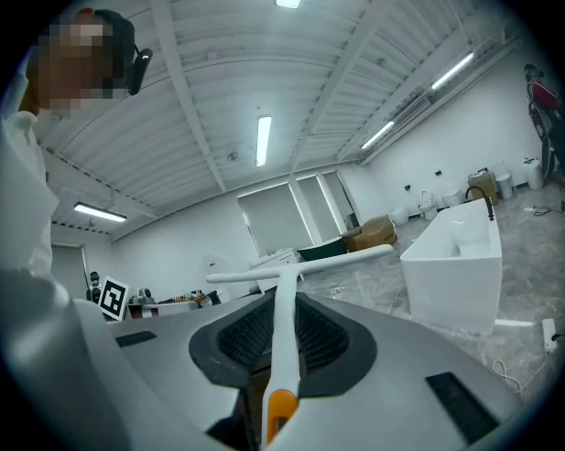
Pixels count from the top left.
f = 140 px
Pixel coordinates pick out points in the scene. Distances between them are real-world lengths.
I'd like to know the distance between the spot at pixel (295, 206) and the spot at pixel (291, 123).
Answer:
Around 2.23 metres, point to point.
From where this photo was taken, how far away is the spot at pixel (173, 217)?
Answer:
About 3.08 metres.
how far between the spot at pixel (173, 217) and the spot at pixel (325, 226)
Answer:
Estimated: 4.26 metres.
